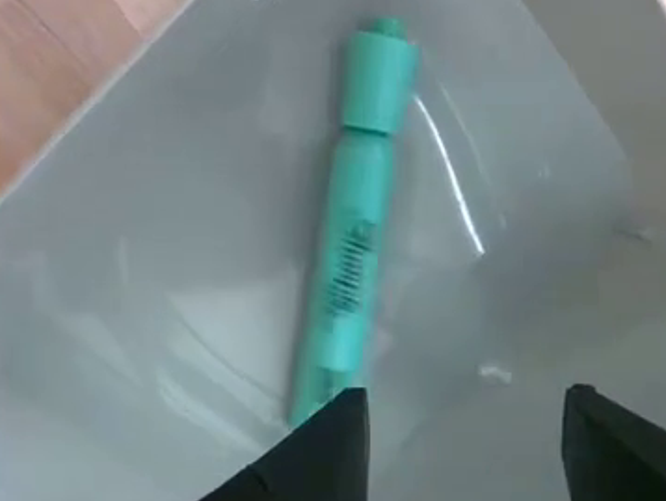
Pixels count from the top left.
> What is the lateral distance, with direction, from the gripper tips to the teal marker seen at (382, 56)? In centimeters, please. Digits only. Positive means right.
-2.0
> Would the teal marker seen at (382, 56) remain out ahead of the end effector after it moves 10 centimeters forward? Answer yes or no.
No.
